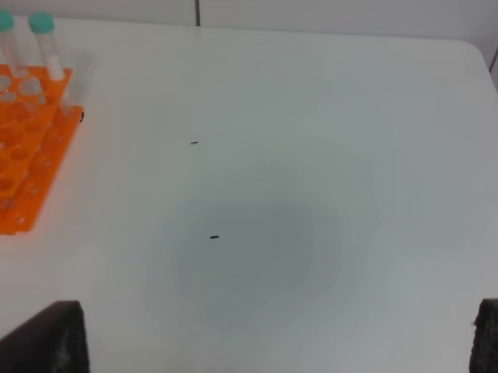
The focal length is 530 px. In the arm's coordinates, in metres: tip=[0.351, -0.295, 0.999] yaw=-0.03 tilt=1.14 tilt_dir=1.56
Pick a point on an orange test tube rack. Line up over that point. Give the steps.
Orange test tube rack: at (29, 131)
Spot straight below the gripper: below the image
Error right in the image ≈ -0.211 m
Error up in the image ≈ 0.320 m
Image right, in the arm's axes = (cos(yaw), sin(yaw)) = (cos(-0.03), sin(-0.03)) = (1.000, -0.030)
Image up, in the arm's axes = (-sin(yaw), cos(yaw)) = (0.030, 1.000)
Move = error right × image right + error up × image up = -0.211 × (1.000, -0.030) + 0.320 × (0.030, 1.000) = (-0.201, 0.326) m
Target = tip + move = (0.351, -0.295) + (-0.201, 0.326) = (0.150, 0.031) m
Distance to move = √((-0.201)² + 0.326²) = 0.383 m
Already lined up (within 0.02 m)? 0.383 ≥ 0.02, so no
